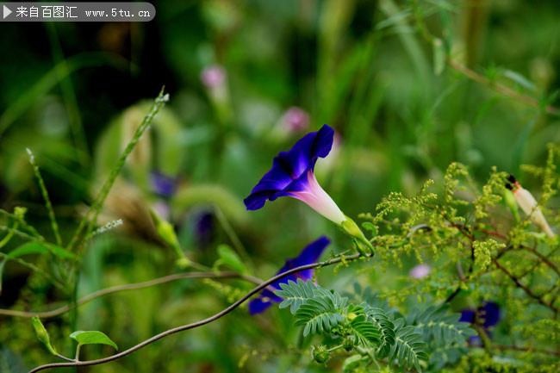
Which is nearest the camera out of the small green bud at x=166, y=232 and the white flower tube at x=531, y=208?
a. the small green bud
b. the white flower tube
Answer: b
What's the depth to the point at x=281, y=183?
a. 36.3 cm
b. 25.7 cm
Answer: a
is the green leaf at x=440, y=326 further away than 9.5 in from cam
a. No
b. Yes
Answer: b
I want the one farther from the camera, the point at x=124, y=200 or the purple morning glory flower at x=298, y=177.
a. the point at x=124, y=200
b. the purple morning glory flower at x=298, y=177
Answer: a
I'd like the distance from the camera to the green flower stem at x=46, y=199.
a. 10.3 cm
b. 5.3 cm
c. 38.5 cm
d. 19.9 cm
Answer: c
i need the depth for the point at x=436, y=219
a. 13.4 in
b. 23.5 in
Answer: a
